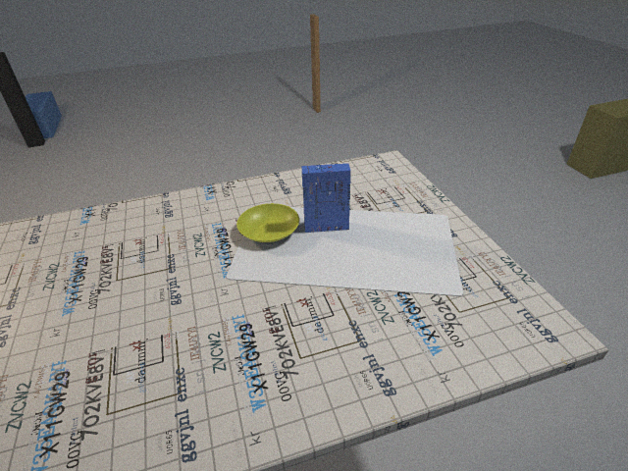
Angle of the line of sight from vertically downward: 52°
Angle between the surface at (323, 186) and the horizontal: 90°
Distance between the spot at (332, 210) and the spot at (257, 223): 18 centimeters
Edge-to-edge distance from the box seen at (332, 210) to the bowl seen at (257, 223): 1 centimeter
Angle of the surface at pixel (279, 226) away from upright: 89°
